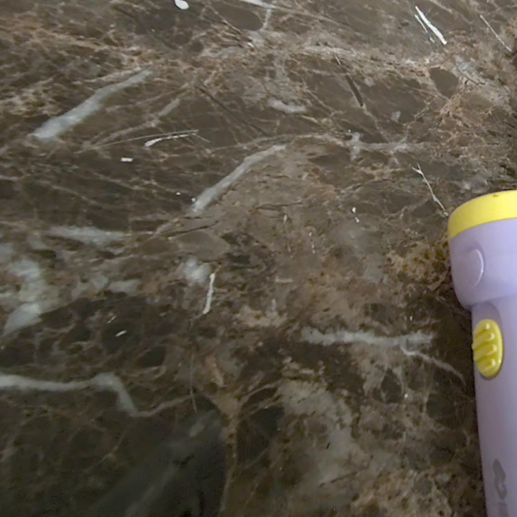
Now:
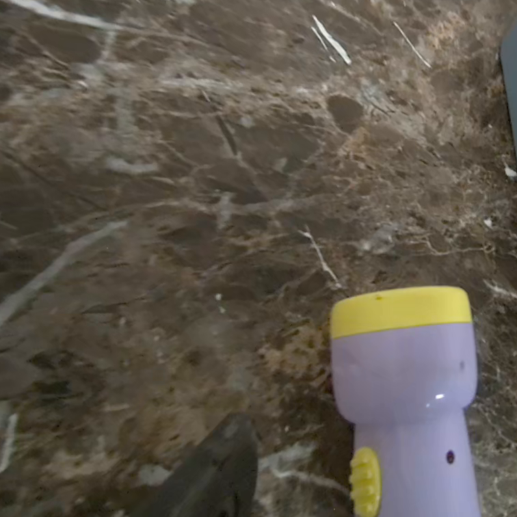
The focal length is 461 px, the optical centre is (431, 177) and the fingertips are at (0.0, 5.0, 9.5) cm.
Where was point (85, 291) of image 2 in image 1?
[258, 193]
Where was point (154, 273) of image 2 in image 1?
[306, 186]
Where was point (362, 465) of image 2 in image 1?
[485, 331]
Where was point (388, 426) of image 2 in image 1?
[507, 299]
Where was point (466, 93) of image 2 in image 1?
out of view
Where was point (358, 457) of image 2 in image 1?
[479, 327]
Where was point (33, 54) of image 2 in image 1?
[216, 21]
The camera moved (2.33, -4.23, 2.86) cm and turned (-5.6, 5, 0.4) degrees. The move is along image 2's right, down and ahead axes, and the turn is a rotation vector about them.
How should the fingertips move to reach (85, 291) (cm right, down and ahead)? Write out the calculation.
In image 1: (258, 193)
Lens distortion: small
Corrected for the turn = (258, 193) rotated by (5.6, -5, -0.4) degrees = (210, 149)
Shift in y = 149 − 291 = -142 px
Pixels from centre = 149 − 177 = -28 px
Depth = (focal length × move down − pixels from centre × move ahead) / shift = (461 × (-4.23) − (-28) × 2.86) / (-142) = (-1950.03 − (-80.08)) / (-142) = -1869.95 / (-142) = 13.2 cm
Right of the camera ≈ -9.9 cm
Down from the camera ≈ 3.1 cm
From the fingertips = (right, down, depth) − fingertips = (-9.9, 3.1, 13.2) − (0.0, 5.0, 9.5) = (-9.9, -1.9, 3.7) cm
Between the fingers? no
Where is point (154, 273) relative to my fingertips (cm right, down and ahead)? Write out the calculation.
In image 1: (306, 186)
Lens distortion: small
Corrected for the turn = (306, 186) rotated by (5.6, -5, -0.4) degrees = (261, 142)
Shift in y = 142 − 273 = -131 px
Pixels from centre = 142 − 177 = -35 px
Depth = (focal length × move down − pixels from centre × move ahead) / shift = (461 × (-4.23) − (-35) × 2.86) / (-131) = (-1950.03 − (-100.1)) / (-131) = -1849.93 / (-131) = 14.1 cm
Right of the camera ≈ -8.5 cm
Down from the camera ≈ 2.7 cm
From the fingertips = (right, down, depth) − fingertips = (-8.5, 2.7, 14.1) − (0.0, 5.0, 9.5) = (-8.5, -2.3, 4.6) cm
Between the fingers? no
